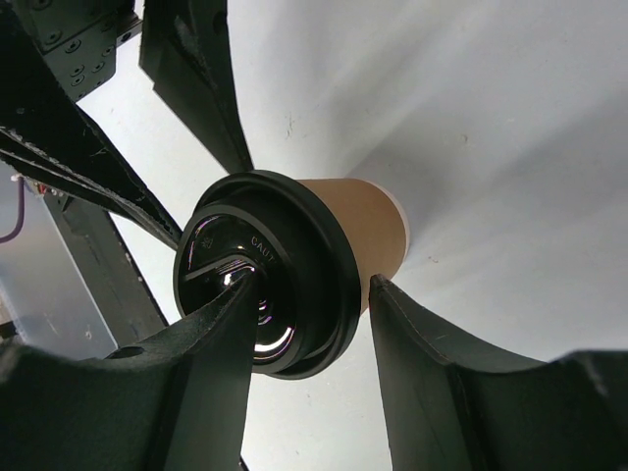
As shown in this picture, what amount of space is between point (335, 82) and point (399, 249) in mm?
104

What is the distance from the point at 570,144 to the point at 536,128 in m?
0.016

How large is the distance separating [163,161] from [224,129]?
0.194m

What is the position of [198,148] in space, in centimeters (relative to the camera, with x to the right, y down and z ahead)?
(-9.5, -7.1, 30.3)

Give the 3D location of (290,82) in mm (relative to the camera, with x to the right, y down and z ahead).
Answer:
(-17, -97, 240)

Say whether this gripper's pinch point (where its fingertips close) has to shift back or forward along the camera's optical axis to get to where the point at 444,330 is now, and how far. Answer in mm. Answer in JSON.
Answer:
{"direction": "back", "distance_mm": 60}

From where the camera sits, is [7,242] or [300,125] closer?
[300,125]

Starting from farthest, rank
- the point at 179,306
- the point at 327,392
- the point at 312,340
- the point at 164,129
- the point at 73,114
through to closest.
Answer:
1. the point at 164,129
2. the point at 327,392
3. the point at 179,306
4. the point at 312,340
5. the point at 73,114

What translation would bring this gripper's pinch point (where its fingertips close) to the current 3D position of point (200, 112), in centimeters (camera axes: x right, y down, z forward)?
(-5.1, -7.2, 1.9)

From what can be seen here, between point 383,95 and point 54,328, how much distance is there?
0.639 metres

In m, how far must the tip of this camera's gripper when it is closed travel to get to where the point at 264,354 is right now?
0.035

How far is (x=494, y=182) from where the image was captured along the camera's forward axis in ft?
0.609

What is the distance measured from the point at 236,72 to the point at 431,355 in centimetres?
24.7

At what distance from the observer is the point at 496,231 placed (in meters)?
0.191

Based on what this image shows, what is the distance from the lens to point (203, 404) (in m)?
0.076

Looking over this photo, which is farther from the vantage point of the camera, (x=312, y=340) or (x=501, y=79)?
(x=501, y=79)

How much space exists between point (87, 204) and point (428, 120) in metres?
0.397

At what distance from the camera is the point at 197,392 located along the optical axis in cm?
7.2

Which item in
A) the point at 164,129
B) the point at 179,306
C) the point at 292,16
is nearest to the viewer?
the point at 179,306

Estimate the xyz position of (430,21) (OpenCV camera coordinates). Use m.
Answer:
(0.054, -0.106, 0.185)

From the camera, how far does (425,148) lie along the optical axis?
20.1cm

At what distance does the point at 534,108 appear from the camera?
169 mm

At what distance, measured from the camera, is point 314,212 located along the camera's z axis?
13.8cm

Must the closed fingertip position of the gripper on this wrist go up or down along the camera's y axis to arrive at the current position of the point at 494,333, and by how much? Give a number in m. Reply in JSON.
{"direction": "down", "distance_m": 0.034}

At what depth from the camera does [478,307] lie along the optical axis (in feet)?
0.672

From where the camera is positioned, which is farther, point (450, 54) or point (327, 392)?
point (327, 392)

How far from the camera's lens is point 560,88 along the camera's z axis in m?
0.162
